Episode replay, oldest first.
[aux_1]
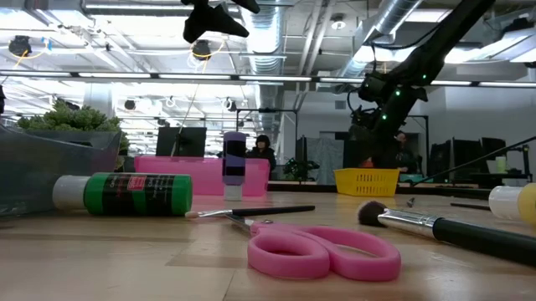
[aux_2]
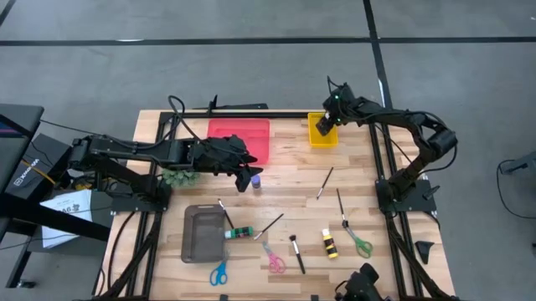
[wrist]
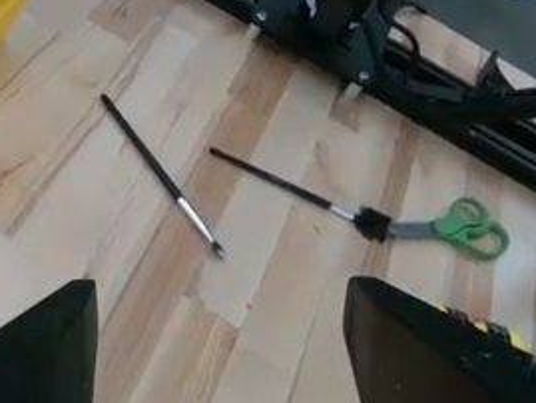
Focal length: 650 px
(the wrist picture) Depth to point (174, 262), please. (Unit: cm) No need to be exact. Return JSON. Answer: {"value_cm": 43}
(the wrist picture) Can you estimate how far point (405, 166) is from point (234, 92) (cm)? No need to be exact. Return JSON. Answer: {"value_cm": 17}
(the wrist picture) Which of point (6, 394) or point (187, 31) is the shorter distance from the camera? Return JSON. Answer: {"value": "point (6, 394)"}
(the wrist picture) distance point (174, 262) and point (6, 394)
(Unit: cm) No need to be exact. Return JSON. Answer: {"value_cm": 37}
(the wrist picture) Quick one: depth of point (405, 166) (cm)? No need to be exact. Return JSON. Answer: {"value_cm": 59}
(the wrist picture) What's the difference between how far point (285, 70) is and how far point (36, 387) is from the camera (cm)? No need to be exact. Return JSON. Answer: {"value_cm": 53}
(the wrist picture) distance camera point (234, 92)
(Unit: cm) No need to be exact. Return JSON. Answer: {"value_cm": 55}
